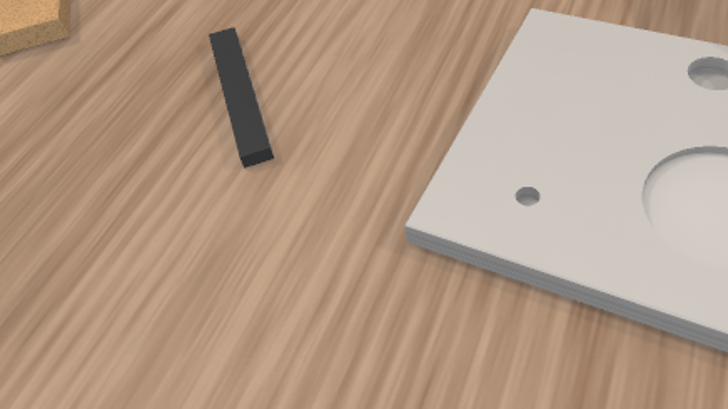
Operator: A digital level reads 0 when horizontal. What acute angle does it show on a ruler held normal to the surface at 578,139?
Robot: About 90 deg.
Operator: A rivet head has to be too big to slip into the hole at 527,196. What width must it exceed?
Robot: About 0.7 cm.
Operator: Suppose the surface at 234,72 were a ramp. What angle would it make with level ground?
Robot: About 0 deg.
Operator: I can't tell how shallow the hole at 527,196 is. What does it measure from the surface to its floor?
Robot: About 0.5 cm.
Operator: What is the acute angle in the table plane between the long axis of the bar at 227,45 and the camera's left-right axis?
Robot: About 73 deg.
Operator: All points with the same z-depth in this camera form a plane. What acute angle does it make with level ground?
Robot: About 39 deg.
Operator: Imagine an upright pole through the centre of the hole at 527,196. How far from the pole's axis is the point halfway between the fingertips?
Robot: About 8.4 cm.
